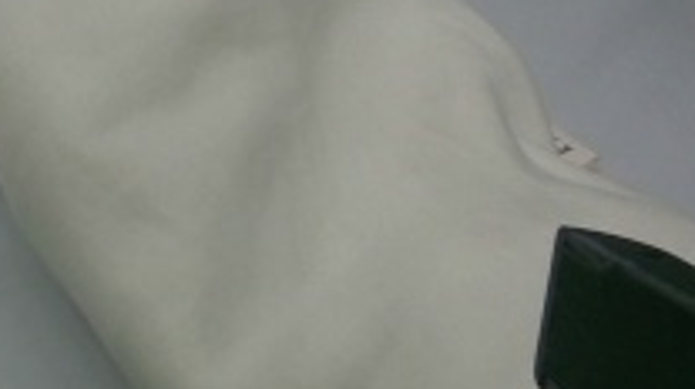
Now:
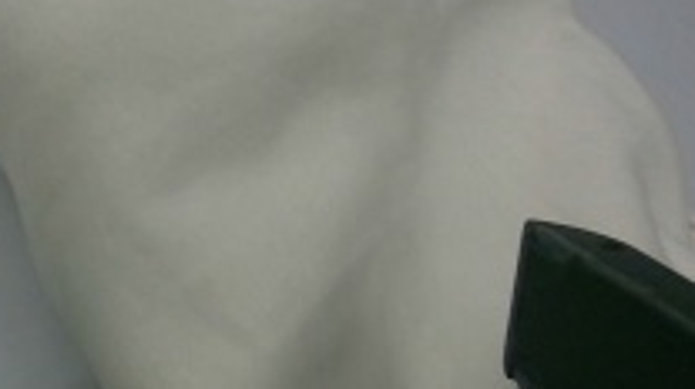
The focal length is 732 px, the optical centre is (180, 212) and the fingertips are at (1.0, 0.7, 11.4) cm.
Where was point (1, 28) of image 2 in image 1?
out of view
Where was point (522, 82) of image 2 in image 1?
[396, 38]
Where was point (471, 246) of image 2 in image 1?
[365, 165]
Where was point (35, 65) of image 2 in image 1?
out of view
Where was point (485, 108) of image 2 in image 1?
[367, 60]
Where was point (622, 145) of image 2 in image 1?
[482, 76]
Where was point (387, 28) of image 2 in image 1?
out of view
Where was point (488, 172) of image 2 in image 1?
[373, 105]
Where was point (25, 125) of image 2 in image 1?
out of view
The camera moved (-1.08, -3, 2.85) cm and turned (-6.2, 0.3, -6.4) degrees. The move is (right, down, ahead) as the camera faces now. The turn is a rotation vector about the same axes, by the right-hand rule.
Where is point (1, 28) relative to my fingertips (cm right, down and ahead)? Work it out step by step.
In image 1: out of view, so can't triangulate
Depth by eye ≈ 12.4 cm
Right of the camera = (x - centre x) * depth / focal length = (1 - 180) * 12.4 / 732 = -3.0 cm
Down from the camera = (y - centre y) * depth / focal length = (28 - 212) * 12.4 / 732 = -3.1 cm
From the fingertips = (right, down, depth) - fingertips = (-3.0, -3.1, 12.4) - (1.0, 0.7, 11.4) = (-4.0, -3.8, 1.0) cm
Between the fingers? no
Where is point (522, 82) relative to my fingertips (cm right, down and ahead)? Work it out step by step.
In image 1: (396, 38)
Lens distortion: small
Without the rotation = (396, 38) rotated by (6.2, -0.3, 6.4) degrees = (421, -22)
Parallax in y = -22 - 82 = -104 px
Pixels from centre = -22 - 212 = -234 px
Depth = (focal length * move down - pixels from centre * move ahead) / parallax = (732 * (-3) - (-234) * 2.85) / (-104) = (-2196 - (-666.9)) / (-104) = -1529.1 / (-104) = 14.7 cm
Right of the camera = (x - centre x) * depth / focal length = (522 - 180) * 14.7 / 732 = 6.9 cm
Down from the camera = (y - centre y) * depth / focal length = (82 - 212) * 14.7 / 732 = -2.6 cm
From the fingertips = (right, down, depth) - fingertips = (6.9, -2.6, 14.7) - (1.0, 0.7, 11.4) = (5.9, -3.3, 3.3) cm
Between the fingers? no
